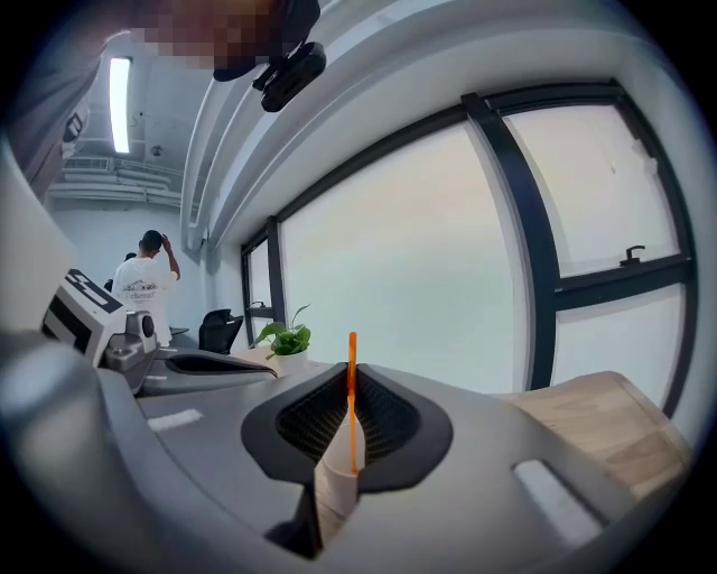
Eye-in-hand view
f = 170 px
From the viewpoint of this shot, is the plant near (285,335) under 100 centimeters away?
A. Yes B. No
A. Yes

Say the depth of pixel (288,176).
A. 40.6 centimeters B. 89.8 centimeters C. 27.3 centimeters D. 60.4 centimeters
B. 89.8 centimeters

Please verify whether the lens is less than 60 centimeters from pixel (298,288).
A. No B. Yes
A. No

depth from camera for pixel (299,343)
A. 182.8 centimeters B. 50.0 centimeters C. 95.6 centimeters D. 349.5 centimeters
B. 50.0 centimeters

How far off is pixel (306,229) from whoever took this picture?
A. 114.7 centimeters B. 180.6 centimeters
A. 114.7 centimeters

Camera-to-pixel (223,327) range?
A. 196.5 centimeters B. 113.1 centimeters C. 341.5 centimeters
B. 113.1 centimeters

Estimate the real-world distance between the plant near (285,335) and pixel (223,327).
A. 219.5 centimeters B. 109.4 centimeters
B. 109.4 centimeters

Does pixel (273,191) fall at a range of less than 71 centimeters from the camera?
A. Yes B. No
B. No

